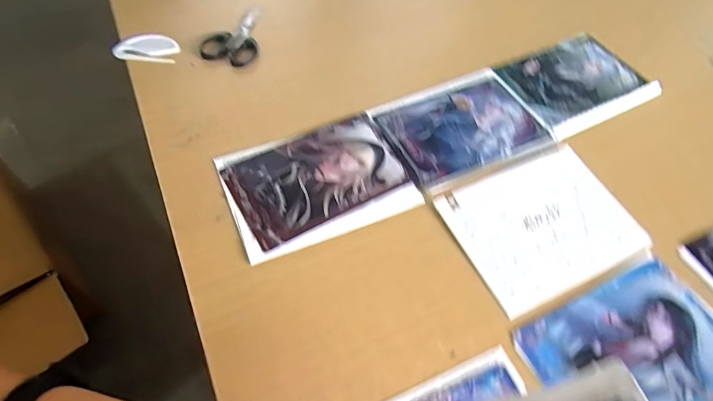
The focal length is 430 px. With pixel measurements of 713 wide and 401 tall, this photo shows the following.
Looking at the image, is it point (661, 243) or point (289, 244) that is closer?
point (289, 244)

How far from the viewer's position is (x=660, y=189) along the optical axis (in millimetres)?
464

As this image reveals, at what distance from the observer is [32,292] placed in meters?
0.822

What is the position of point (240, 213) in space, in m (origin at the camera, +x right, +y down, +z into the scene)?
(-0.109, 0.012, 0.405)

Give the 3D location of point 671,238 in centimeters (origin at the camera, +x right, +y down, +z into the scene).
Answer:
(30.8, 3.7, 43.2)

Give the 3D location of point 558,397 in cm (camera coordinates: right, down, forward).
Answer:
(9.3, 9.1, 20.3)

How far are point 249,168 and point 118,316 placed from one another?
1.109 meters

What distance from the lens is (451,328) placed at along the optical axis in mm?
362

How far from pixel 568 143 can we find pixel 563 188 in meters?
0.065

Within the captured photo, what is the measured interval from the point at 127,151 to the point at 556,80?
46.03 inches

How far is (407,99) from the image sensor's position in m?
0.505

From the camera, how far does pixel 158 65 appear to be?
51.9 centimetres

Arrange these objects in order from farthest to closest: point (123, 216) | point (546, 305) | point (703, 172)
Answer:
point (123, 216) → point (703, 172) → point (546, 305)

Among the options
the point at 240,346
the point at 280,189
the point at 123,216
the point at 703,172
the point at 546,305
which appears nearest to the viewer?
the point at 240,346

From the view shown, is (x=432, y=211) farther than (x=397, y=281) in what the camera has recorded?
Yes

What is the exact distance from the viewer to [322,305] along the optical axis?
0.366 metres

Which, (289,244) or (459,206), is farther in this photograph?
(459,206)

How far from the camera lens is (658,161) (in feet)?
1.588

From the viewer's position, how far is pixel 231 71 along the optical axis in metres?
0.520

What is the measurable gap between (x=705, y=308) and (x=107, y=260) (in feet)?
4.586

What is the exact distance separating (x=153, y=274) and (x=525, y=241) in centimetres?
121.7

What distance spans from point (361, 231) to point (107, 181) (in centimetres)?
114.8

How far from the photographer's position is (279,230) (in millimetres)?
395
